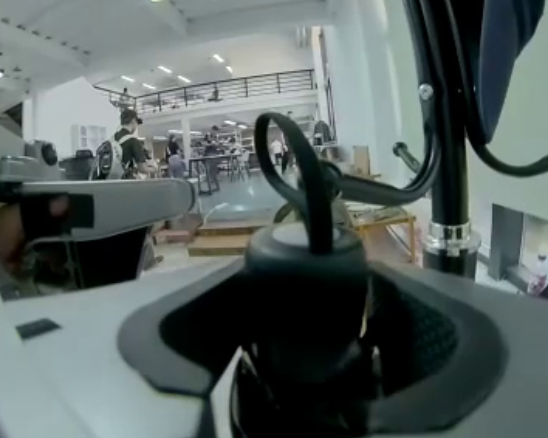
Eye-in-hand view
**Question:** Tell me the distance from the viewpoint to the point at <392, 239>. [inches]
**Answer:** I'd estimate 52.4in.

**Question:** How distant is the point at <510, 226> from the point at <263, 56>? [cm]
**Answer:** It comes to 379.5cm.

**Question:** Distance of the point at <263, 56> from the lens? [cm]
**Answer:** The depth is 314.2cm.

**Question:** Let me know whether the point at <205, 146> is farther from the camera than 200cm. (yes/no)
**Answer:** yes

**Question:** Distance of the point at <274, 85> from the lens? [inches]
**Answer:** It's about 130.3in away.

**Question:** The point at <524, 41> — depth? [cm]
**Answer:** 7.4cm or so.

